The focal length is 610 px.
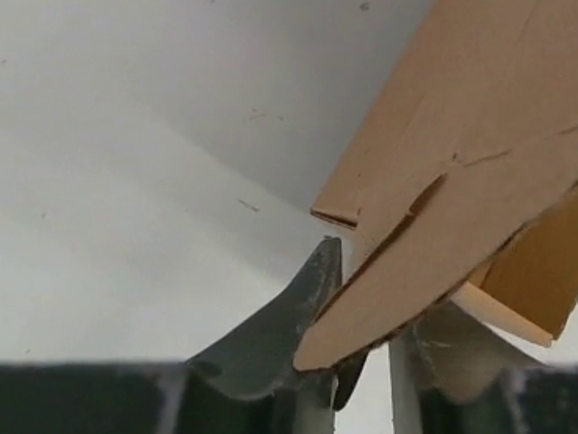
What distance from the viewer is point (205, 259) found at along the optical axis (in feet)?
0.861

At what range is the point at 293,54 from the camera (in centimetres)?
27.5

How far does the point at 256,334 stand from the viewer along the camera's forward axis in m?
0.101

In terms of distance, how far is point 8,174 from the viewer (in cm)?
26.1

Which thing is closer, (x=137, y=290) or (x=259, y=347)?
(x=259, y=347)

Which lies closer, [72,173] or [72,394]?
[72,394]

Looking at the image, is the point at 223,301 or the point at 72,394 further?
the point at 223,301

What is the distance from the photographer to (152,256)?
261 mm

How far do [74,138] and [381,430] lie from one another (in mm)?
176

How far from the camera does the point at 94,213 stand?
26.1 cm

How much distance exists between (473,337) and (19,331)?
8.25 inches

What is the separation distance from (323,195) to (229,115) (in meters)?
0.054

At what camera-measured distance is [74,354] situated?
25.5 cm

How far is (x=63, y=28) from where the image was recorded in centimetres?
26.9

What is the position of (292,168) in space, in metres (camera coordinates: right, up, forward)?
(0.002, 0.021, 0.269)

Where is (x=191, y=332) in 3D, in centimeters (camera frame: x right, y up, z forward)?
(-3.9, -4.7, 25.9)

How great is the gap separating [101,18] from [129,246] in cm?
9.9
